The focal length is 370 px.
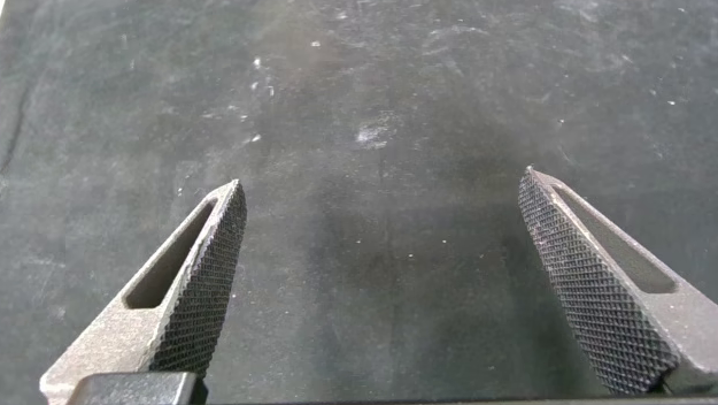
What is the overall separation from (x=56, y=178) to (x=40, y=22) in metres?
0.15

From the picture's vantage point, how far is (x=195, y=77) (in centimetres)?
25.2

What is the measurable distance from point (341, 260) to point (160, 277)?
0.402ft

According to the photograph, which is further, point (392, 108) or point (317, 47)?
point (317, 47)

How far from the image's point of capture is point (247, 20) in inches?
10.63

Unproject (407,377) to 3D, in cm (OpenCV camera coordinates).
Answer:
(2.3, 8.3, 17.7)

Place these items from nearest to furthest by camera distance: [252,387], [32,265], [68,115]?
[252,387]
[32,265]
[68,115]

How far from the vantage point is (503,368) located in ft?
0.58

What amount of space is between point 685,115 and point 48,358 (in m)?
0.38

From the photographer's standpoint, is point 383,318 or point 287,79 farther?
point 287,79

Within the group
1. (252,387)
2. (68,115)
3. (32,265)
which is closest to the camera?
(252,387)

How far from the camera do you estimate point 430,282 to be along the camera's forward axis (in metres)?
0.19

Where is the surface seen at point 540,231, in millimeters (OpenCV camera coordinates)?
(53, 9, 110)

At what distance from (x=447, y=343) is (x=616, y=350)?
109mm

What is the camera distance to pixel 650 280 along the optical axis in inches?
3.13

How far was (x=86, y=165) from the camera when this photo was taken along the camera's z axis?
23.1 centimetres

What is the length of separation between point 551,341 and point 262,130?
0.646 feet

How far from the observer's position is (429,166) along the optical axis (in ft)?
0.71

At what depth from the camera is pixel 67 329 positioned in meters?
0.19

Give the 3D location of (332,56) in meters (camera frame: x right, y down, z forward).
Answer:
(-0.018, -0.099, 0.252)

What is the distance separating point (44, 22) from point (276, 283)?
11.34 inches

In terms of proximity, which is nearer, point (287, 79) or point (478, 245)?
point (478, 245)

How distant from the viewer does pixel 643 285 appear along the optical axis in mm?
79
